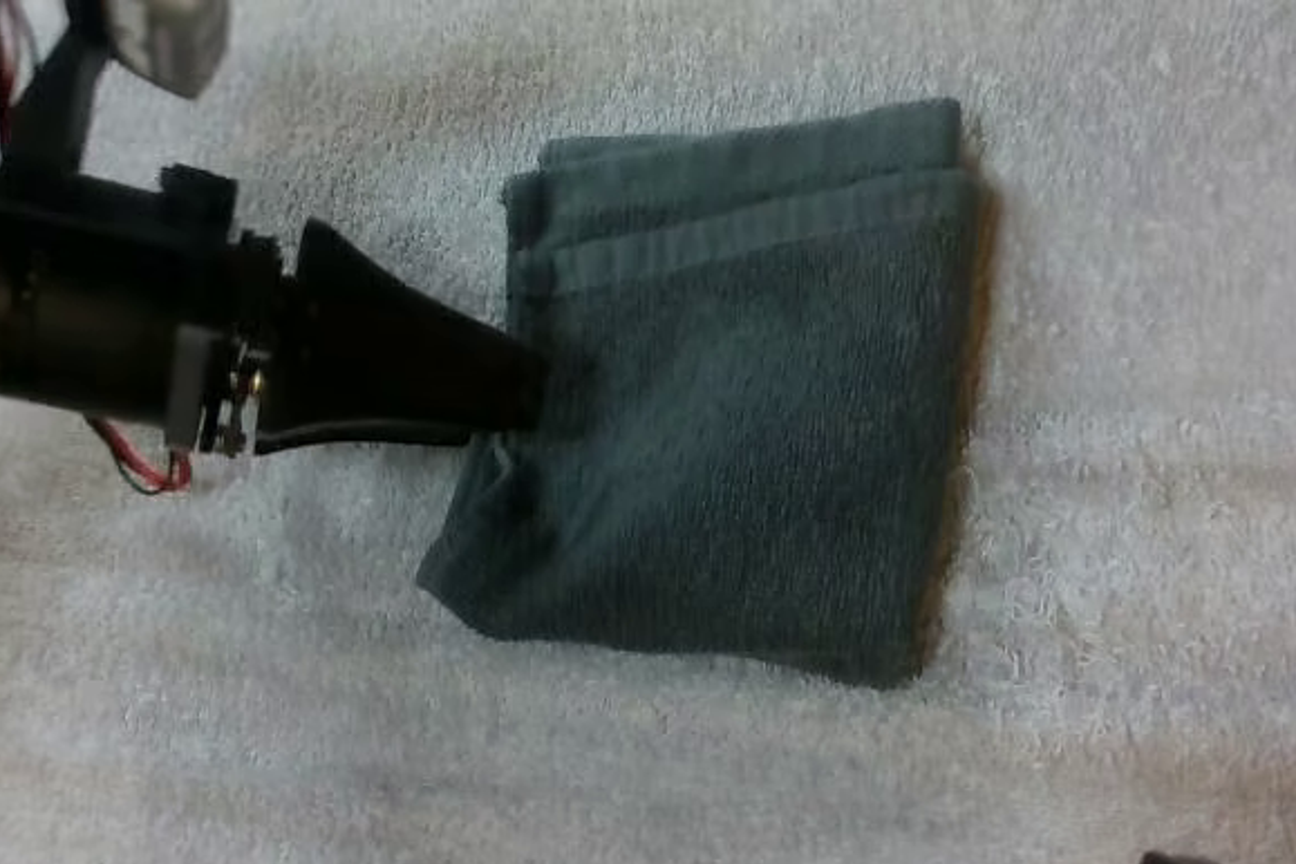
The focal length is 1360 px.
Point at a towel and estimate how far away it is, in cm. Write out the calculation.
Position in the image: (744, 301)
Endpoints: (668, 649), (732, 136)
Size in pixels = √((732 − 668)² + (649 − 136)²) = 517 px
Actual size ≈ 14.0 cm
Depth = focal length × actual size ÷ size in pixels = 1360 × 14.0 ÷ 517 = 36.8 cm
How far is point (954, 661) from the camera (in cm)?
33.0
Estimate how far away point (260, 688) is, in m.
0.43
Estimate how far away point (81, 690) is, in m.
0.47
